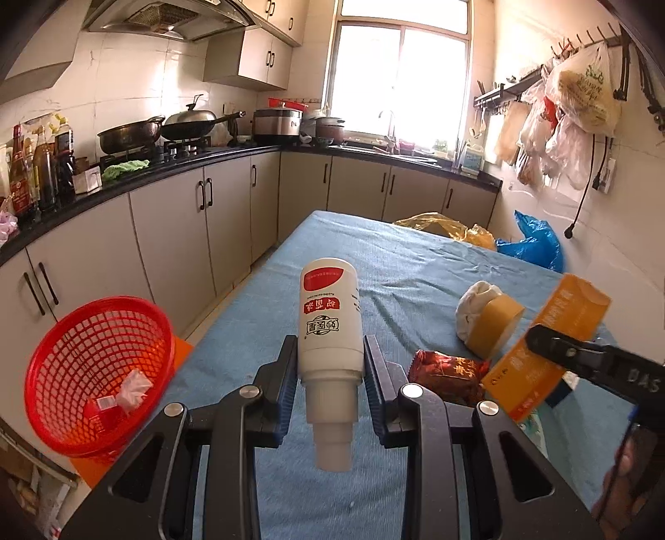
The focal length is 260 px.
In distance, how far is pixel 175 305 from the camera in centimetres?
93.6

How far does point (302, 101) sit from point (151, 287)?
6.085 feet

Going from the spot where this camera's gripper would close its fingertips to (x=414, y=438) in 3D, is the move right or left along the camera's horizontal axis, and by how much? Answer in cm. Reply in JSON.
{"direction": "right", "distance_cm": 2.4}

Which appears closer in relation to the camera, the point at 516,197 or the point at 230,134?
the point at 516,197

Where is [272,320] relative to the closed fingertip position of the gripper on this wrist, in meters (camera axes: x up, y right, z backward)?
(-0.010, -0.059, -0.120)

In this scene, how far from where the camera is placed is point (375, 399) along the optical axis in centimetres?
8.0

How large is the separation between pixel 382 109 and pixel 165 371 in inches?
86.13

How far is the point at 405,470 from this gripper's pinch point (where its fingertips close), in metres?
0.11

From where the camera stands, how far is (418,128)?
5.656ft

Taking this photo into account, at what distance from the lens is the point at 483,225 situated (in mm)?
1411

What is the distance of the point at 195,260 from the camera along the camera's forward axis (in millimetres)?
1019

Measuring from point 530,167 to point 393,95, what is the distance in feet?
4.30

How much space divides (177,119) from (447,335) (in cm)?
139.3

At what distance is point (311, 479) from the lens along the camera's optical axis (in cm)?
12.6

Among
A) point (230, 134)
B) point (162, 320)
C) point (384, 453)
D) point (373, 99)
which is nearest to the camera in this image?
point (384, 453)

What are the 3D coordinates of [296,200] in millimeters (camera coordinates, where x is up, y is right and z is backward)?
(517, -233, -1669)

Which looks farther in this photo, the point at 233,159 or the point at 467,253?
the point at 233,159

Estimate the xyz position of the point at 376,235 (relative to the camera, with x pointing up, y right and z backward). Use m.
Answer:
(0.078, 0.086, -0.475)

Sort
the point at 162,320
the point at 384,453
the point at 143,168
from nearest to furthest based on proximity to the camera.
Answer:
1. the point at 384,453
2. the point at 162,320
3. the point at 143,168

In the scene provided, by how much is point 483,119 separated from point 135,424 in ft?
7.03

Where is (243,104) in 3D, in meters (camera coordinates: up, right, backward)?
(1.420, -0.726, -1.677)

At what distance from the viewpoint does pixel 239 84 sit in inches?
55.77

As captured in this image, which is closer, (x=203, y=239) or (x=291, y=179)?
(x=203, y=239)

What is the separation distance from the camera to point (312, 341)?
4.05 inches

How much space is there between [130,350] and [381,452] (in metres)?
0.32

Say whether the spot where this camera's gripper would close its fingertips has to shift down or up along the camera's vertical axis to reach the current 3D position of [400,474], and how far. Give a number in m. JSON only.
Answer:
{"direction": "down", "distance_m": 0.102}

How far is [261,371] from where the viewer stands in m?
0.09
